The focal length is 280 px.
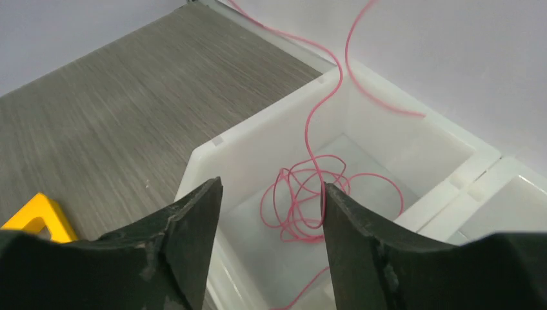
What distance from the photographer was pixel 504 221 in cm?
16.8

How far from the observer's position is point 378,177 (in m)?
0.24

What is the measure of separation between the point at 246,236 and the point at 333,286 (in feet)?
0.38

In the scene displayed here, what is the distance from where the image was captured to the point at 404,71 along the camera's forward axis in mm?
284

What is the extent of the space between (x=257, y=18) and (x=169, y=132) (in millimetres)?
234

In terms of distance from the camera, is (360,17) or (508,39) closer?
(508,39)

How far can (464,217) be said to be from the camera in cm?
13.8

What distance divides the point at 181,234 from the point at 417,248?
67 mm

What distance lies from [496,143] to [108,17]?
57.2 centimetres

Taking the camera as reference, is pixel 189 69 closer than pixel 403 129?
No

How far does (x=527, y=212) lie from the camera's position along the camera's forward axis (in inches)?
5.96

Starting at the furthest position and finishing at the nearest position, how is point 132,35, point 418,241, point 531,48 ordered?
point 132,35 > point 531,48 > point 418,241

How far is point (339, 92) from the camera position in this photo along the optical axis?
0.22m

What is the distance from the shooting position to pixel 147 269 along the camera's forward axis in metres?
0.07

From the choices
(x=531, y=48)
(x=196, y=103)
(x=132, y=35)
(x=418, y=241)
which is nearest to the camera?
(x=418, y=241)

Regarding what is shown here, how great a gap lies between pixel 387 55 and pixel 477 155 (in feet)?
0.54

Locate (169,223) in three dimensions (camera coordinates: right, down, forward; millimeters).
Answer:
(-33, 21, 87)

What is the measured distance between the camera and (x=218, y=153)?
0.596 feet

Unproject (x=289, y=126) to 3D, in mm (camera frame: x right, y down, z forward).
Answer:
(10, -22, 206)

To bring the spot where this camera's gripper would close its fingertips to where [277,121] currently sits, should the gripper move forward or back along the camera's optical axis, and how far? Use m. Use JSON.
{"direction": "forward", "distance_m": 0.045}

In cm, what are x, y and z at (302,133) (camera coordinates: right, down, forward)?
(2.1, -1.8, 22.2)

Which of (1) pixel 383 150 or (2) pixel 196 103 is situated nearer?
(1) pixel 383 150

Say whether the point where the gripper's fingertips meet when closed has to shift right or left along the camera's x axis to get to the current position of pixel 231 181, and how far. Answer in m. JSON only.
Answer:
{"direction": "left", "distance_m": 0.030}

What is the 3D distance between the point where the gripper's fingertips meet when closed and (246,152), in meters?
0.05

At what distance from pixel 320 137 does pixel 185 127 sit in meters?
0.15

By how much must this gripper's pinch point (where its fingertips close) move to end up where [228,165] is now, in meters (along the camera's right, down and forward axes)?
(-0.029, -0.010, 0.045)

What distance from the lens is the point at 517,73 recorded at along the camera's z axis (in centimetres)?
20.9
